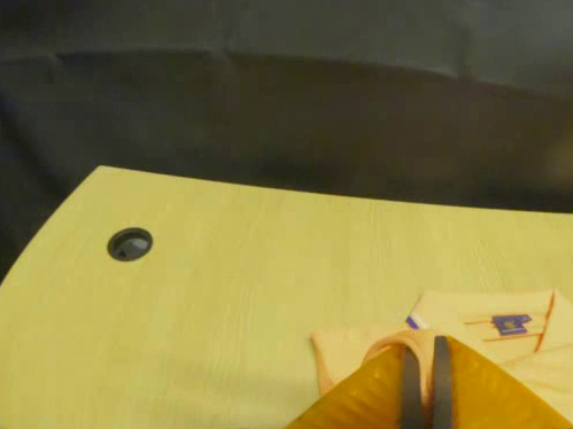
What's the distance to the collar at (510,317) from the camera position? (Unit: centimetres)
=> 28.9 cm
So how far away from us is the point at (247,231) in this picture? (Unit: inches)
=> 16.7 in
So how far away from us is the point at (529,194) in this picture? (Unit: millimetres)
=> 470 mm
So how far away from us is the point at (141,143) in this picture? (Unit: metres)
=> 0.562 m
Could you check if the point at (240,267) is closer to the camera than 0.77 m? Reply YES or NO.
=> YES
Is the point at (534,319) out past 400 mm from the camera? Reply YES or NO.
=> NO
